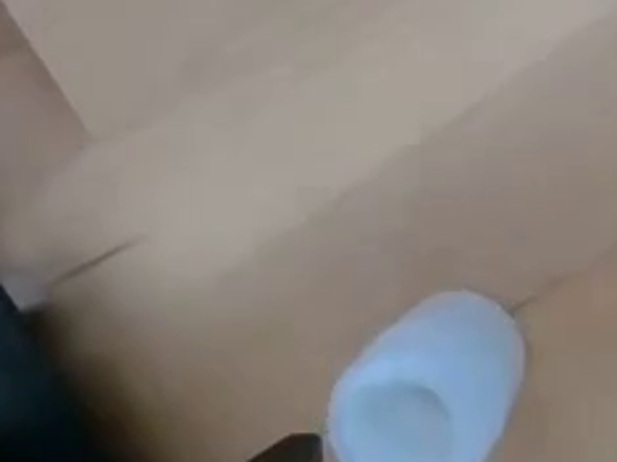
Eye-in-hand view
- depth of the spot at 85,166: 0.243 meters
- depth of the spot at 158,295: 0.241 meters
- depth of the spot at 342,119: 0.217 meters
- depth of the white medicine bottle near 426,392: 0.157 meters
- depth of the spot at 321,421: 0.229 meters
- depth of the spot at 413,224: 0.213 meters
